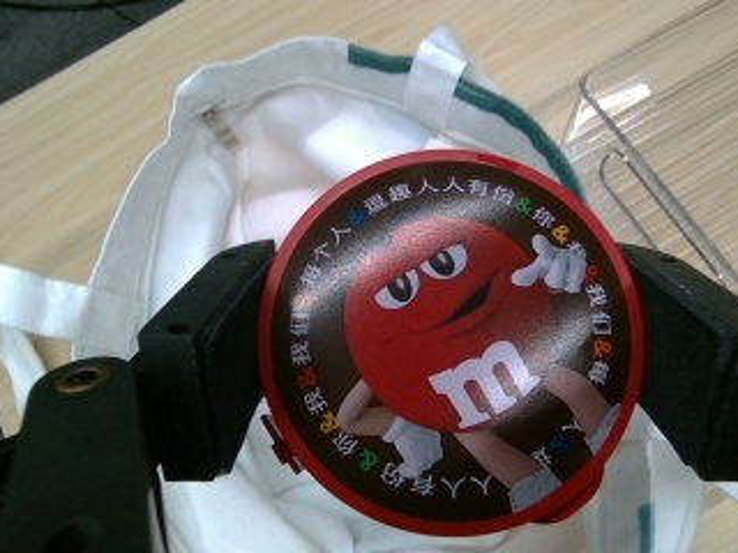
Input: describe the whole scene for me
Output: Two black gripper jaws are holding a red-rimmed container with an M&M's character on it, above an open white fabric bag with green trim. The bag sits on a light wood-grain surface, with a clear plastic object at the upper right.
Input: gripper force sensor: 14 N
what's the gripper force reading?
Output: 14 N
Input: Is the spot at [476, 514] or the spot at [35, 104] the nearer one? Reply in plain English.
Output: The spot at [476, 514], by the look of it.
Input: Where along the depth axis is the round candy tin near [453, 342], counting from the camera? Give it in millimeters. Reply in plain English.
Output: 80 millimetres.
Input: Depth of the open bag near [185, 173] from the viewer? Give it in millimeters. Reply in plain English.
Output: Maybe 265 millimetres.
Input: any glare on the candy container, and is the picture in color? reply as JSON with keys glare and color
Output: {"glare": true, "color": true}
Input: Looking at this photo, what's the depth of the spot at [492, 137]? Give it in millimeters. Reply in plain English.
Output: That's 236 millimetres.
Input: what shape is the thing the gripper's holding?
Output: It's round, like a flat disc.
